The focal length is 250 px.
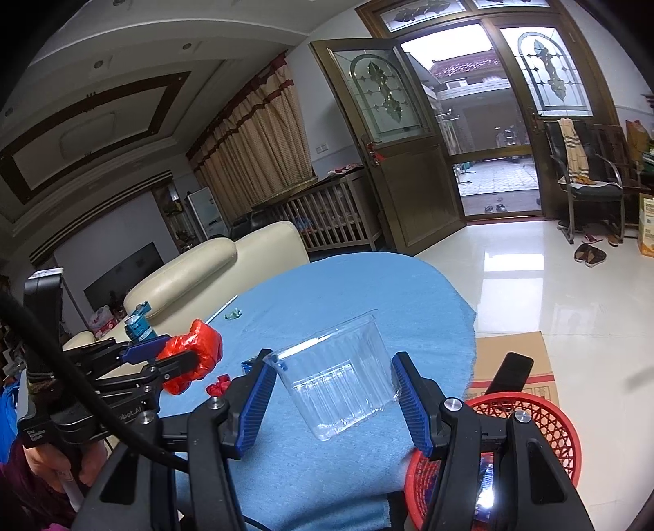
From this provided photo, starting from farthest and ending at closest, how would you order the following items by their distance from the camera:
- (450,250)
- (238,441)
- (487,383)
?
(450,250) > (487,383) > (238,441)

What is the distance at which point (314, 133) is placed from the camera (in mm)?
2661

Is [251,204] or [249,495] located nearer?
[249,495]

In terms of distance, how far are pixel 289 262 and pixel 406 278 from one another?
73.1 cm

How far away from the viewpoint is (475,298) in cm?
135.7

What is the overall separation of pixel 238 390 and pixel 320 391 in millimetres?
41

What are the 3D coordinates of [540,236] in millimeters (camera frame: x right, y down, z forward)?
(1797, -441, 1564)

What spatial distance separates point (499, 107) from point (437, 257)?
1.779 meters

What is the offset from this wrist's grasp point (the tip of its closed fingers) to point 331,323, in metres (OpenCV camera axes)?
(0.000, 0.042, 0.420)

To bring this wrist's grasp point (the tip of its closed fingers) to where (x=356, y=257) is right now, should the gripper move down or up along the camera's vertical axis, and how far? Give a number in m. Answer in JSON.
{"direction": "up", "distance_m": 0.144}

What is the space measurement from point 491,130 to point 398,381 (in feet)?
9.308

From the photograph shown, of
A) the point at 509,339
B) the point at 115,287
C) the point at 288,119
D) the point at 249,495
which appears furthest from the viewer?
the point at 115,287

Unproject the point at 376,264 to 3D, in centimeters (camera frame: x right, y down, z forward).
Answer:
(13.5, -6.9, 73.9)

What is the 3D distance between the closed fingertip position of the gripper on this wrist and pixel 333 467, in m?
0.218

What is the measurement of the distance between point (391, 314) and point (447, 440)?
437 mm

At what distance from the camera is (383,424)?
11.18 inches

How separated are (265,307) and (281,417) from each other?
45.7cm

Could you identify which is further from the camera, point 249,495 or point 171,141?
point 171,141

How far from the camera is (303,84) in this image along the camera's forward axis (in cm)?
228.2

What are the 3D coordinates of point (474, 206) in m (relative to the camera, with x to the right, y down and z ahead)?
(1.697, -0.969, 2.526)

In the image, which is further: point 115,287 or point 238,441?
point 115,287

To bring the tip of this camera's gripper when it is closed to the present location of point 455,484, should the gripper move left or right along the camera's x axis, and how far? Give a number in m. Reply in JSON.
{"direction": "right", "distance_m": 0.032}

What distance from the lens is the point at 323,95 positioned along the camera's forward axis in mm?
2282

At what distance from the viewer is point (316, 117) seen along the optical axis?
250.4 centimetres

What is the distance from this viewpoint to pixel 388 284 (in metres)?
0.609

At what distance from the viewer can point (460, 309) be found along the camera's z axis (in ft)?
1.391

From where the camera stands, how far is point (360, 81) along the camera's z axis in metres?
1.540
